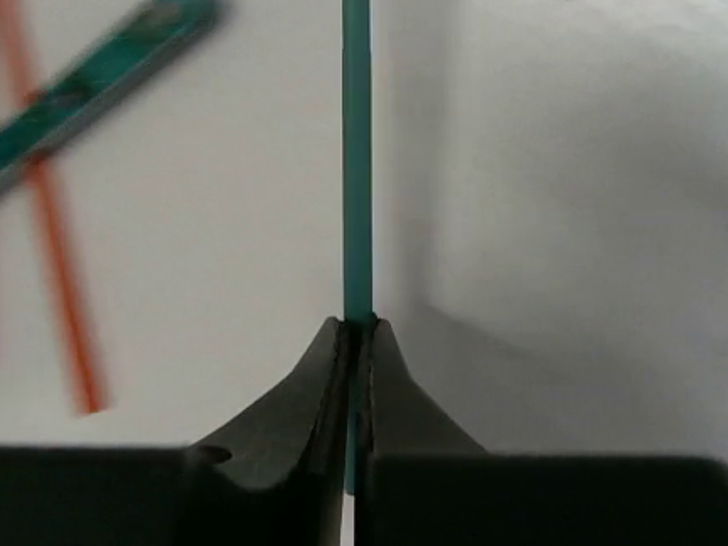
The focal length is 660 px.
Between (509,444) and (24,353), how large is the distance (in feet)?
0.562

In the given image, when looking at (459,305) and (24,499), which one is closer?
(24,499)

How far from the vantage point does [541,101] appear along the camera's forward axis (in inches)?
5.72

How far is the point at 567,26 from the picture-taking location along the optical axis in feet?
0.455

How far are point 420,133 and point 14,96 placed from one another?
0.132 metres

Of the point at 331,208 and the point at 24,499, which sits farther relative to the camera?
the point at 331,208

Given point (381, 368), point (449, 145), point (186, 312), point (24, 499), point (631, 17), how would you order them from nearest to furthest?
point (24, 499)
point (381, 368)
point (631, 17)
point (449, 145)
point (186, 312)

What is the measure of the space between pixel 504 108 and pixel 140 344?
0.445ft

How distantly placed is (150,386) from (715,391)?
0.540ft

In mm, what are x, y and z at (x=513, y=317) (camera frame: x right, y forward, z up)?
(37, 162, -11)

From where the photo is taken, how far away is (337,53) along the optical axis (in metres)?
0.161

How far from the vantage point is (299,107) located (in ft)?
0.553

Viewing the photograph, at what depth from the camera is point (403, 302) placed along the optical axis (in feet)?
0.566

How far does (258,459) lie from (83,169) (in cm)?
15.7

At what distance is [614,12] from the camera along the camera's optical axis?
135mm

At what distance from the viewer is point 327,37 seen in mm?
161

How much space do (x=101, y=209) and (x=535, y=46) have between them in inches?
5.36

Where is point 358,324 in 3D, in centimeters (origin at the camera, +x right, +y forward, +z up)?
(-0.1, 13.9, -1.1)

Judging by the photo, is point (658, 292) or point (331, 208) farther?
point (331, 208)

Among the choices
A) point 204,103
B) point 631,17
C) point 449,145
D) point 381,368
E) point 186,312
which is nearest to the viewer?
point 381,368

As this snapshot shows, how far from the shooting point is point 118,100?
0.625 feet

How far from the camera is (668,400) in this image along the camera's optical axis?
152mm

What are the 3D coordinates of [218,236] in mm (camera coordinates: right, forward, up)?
(-41, 190, 10)
